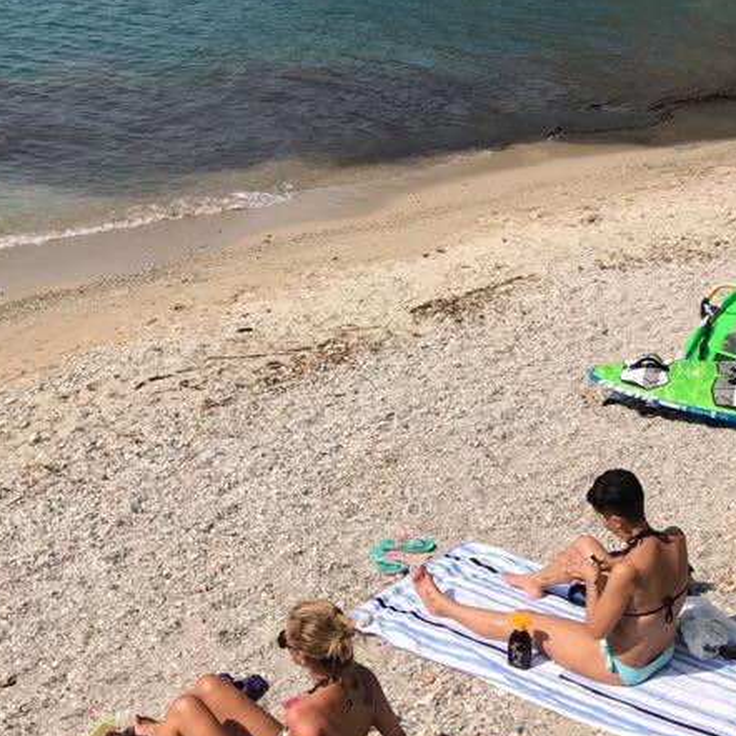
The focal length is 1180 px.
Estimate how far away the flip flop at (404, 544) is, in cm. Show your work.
Edge pixels: (375, 544), (437, 546)
Physical span ≈ 39.9 cm
Span in the image = sqrt((437 - 375)^2 + (546 - 544)^2) = 62 px
Distance = focal length * physical span / span in the image = 1180 * 39.9 / 62 = 759.4 cm
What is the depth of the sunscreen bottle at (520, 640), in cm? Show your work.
Edge pixels: (523, 612), (519, 669)
Physical span ≈ 30.8 cm
Span in the image = sqrt((523 - 519)^2 + (669 - 612)^2) = 57 px
Distance = focal length * physical span / span in the image = 1180 * 30.8 / 57 = 637.6 cm
